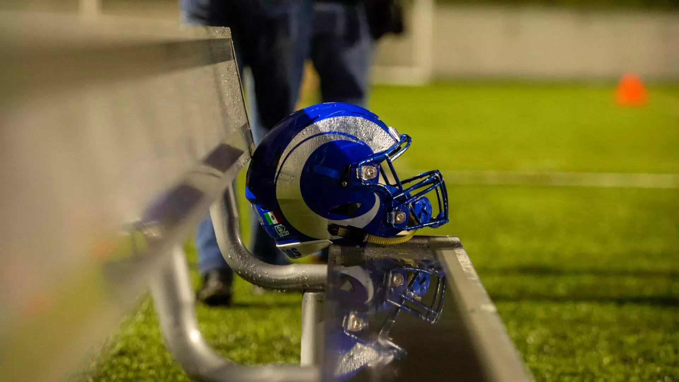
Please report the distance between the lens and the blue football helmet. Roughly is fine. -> Seen from the camera, the blue football helmet lies at a depth of 6 feet.
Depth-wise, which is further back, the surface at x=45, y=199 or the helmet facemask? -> Measured from the camera, the farther of the surface at x=45, y=199 and the helmet facemask is the helmet facemask.
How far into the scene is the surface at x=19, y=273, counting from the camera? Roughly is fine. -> The camera's distance to the surface at x=19, y=273 comes out to 4 feet.
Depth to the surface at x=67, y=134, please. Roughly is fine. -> Measured from the camera, the surface at x=67, y=134 is 4 feet away.
